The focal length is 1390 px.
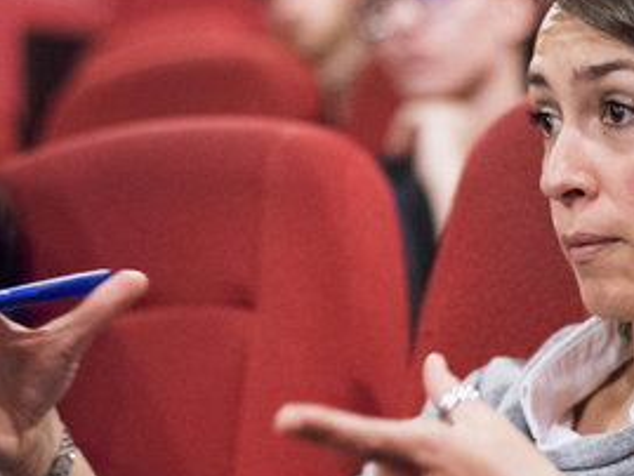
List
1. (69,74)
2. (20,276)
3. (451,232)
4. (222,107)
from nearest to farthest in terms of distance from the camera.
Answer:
(451,232), (20,276), (222,107), (69,74)

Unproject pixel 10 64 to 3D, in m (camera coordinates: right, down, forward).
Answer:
(-0.93, -0.53, 4.30)

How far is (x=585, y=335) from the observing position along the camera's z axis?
3.55 ft

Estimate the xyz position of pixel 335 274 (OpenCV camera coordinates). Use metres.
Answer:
(0.02, 0.03, 1.31)

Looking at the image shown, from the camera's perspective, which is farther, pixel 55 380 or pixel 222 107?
pixel 222 107

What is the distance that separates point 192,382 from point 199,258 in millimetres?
123

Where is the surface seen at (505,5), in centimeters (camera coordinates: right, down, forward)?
(31, -38, 223)

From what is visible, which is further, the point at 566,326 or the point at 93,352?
the point at 93,352

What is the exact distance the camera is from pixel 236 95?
224cm

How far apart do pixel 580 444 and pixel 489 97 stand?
1.29 meters

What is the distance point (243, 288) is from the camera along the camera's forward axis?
1.37 meters

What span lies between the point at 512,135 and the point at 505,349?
0.62 ft

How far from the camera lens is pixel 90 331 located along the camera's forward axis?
99 centimetres

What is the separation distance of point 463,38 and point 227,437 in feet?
3.43

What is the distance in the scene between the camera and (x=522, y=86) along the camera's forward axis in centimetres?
221

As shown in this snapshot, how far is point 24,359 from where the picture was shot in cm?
102

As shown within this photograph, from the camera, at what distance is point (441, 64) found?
220cm

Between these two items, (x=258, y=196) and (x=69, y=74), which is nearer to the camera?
(x=258, y=196)

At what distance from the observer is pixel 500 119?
1.23m

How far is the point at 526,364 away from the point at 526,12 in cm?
124

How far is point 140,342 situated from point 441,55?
3.21 ft

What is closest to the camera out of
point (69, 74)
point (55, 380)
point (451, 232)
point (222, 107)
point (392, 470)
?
point (392, 470)

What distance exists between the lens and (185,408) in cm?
135
